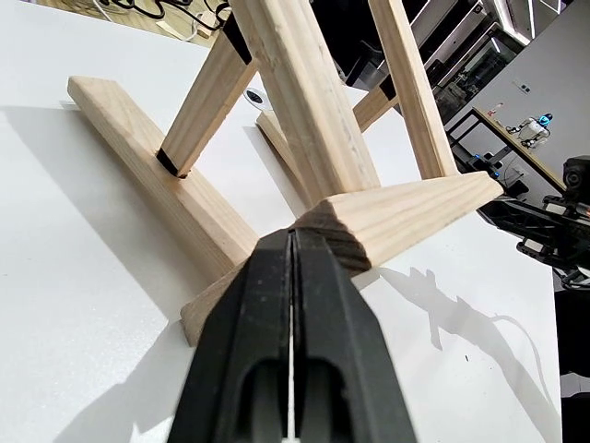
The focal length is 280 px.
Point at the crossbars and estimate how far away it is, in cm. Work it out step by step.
Position in the image: (198, 115)
Endpoints: (191, 88), (230, 108)
Apparent size = √((230 − 191)² + (108 − 88)²) = 44 px
Physical size ≈ 2.5 cm
Depth = focal length × physical size ÷ apparent size = 280 × 2.5 ÷ 44 = 15.9 cm
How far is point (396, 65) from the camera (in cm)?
20.4
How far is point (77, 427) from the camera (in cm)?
12.0
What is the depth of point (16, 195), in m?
0.162
